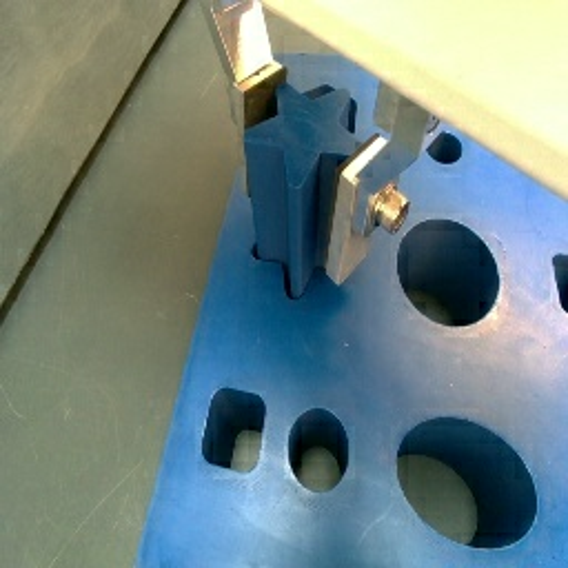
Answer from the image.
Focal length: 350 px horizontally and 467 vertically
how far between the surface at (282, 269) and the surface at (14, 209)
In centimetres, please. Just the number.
19.8
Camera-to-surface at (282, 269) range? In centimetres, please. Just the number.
16.0
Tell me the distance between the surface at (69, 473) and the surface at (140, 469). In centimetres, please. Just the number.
3.9
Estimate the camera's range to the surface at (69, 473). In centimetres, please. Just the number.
18.2
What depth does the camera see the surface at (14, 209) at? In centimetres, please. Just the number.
23.3
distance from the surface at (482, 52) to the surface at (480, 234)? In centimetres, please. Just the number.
10.8
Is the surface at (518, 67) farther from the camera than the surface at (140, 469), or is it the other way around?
surface at (140, 469)
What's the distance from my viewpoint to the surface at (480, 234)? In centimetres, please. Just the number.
15.8
